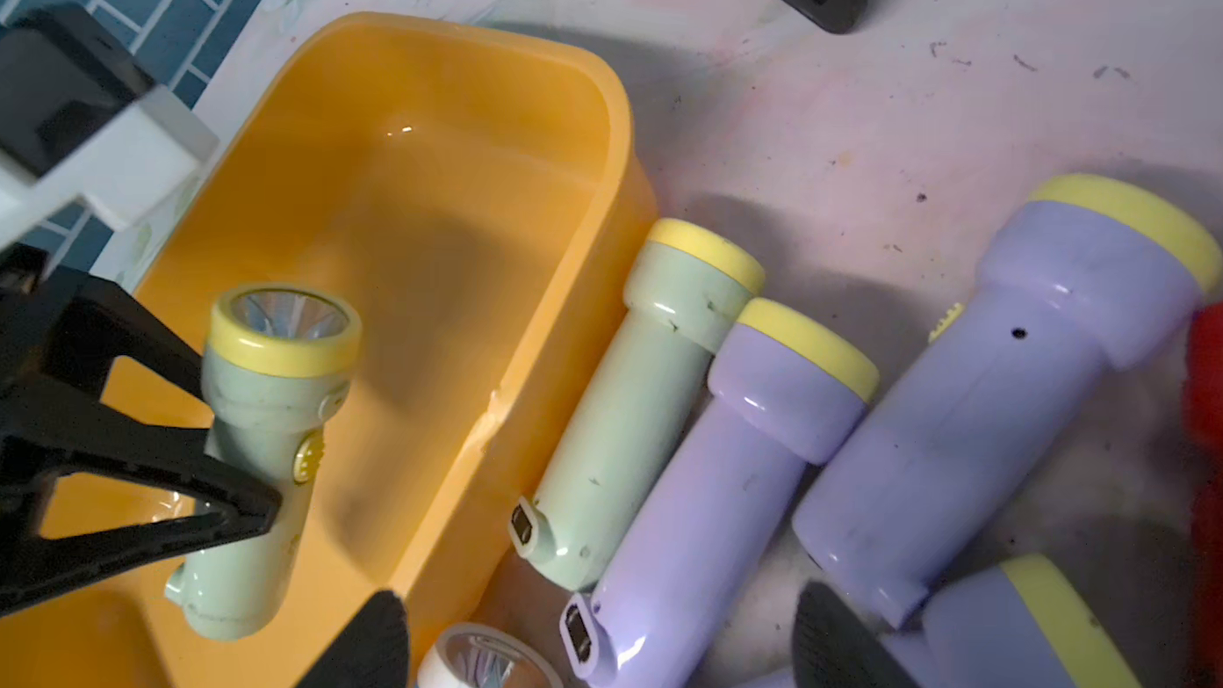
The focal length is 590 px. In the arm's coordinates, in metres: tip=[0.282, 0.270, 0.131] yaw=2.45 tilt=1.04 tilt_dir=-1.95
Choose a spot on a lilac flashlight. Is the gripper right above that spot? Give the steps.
Lilac flashlight: pixel (794, 387)
Spot straight below the gripper: (764, 617)
Error right in the picture ≈ 0.026 m
Error up in the picture ≈ 0.054 m
Picture right, in the arm's axes = (cos(yaw), sin(yaw)) = (cos(2.45), sin(2.45)) = (-0.770, 0.638)
Picture up, in the arm's axes = (-sin(yaw), cos(yaw)) = (-0.638, -0.770)
Move = error right · picture right + error up · picture up = 0.026 · (-0.770, 0.638) + 0.054 · (-0.638, -0.770) = (-0.054, -0.025) m
New position = tip + move = (0.282, 0.270) + (-0.054, -0.025) = (0.228, 0.245) m
Distance to move = √((-0.054)² + (-0.025)²) = 0.060 m
Lined up (within 0.02 m)? 0.060 ≥ 0.02, so no
